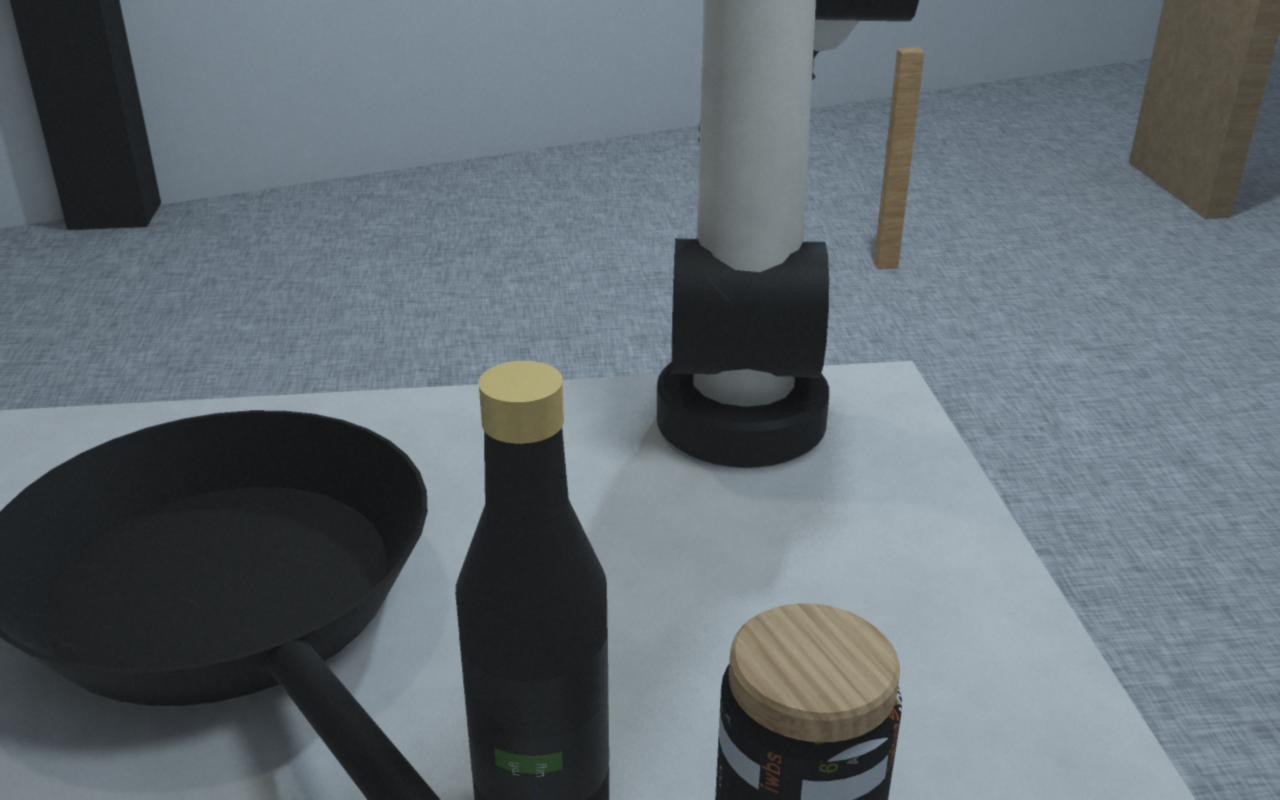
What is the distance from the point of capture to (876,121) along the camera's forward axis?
3.965 meters

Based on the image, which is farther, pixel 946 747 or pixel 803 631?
pixel 946 747

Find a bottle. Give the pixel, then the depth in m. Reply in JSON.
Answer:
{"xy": [532, 607], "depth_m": 0.456}

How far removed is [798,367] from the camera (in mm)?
784

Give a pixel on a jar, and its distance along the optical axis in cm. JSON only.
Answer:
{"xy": [808, 708], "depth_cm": 44.9}

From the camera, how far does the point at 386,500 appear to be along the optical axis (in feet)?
2.417

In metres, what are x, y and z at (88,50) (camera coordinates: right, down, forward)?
(-1.326, -0.840, 2.934)

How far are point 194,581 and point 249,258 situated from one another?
96.79 inches

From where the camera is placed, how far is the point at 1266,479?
218.9cm

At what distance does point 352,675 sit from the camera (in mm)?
636

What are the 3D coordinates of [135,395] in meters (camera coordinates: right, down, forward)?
(-1.004, -0.009, 2.429)

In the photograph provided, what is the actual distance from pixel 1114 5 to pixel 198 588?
4524 millimetres

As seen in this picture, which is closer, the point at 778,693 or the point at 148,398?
the point at 778,693

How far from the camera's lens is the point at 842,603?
687 millimetres

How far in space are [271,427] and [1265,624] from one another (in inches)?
64.22

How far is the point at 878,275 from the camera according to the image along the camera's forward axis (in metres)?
2.935

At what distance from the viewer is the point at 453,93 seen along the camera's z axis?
3.524m

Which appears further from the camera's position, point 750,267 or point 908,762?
point 750,267

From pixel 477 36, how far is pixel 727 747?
3.255m
